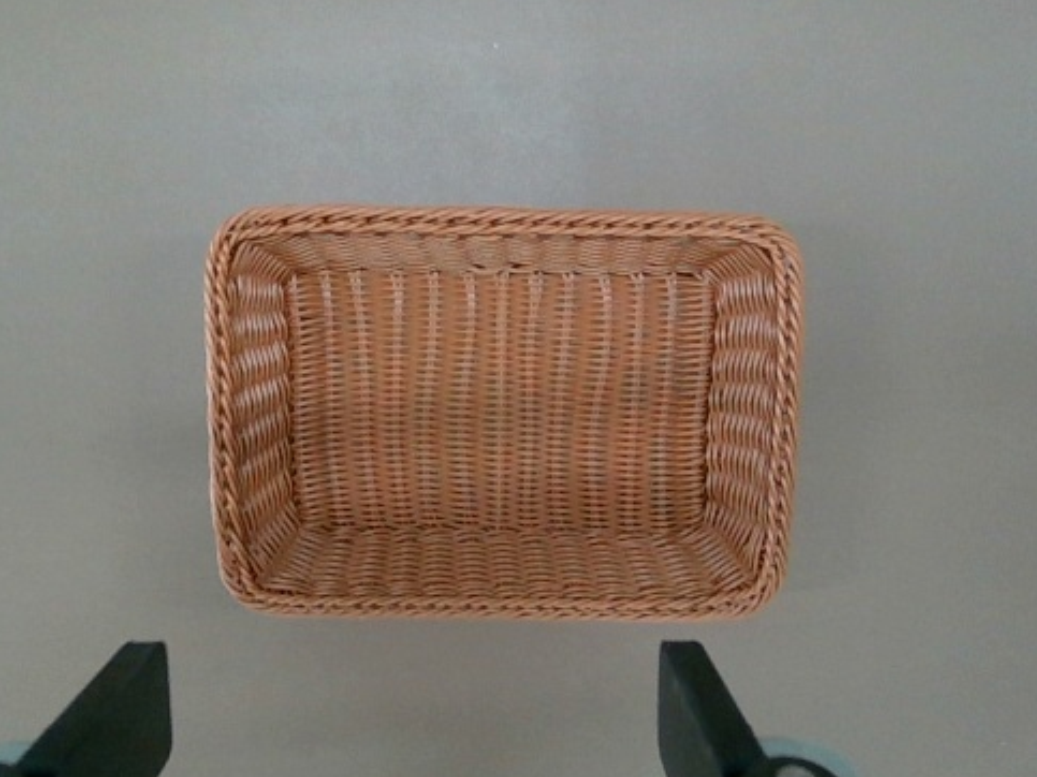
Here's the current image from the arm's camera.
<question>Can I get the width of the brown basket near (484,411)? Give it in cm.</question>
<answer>23.8</answer>
